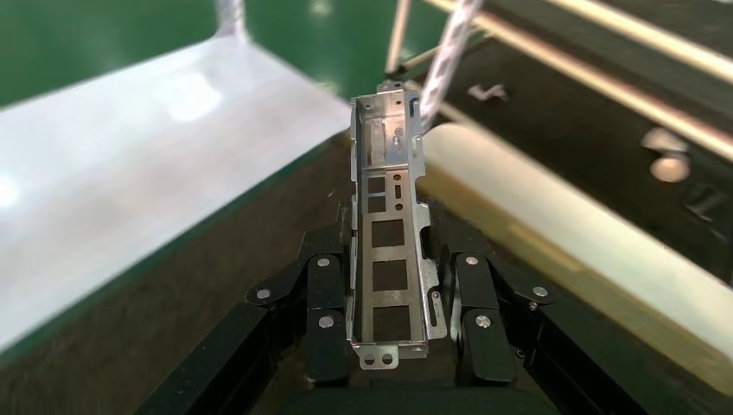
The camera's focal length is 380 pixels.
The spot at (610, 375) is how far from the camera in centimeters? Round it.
8 cm
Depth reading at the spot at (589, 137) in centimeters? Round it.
128 cm
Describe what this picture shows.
A black gripper holds a long silver metal part with rectangular cut-outs, with a white surface on the left, a green floor behind it, and a dark area crossed by pale bars on the right.
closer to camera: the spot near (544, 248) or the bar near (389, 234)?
The bar
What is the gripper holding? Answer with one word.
Bracket
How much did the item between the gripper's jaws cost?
The photo doesn't show what it cost, so I can't tell.
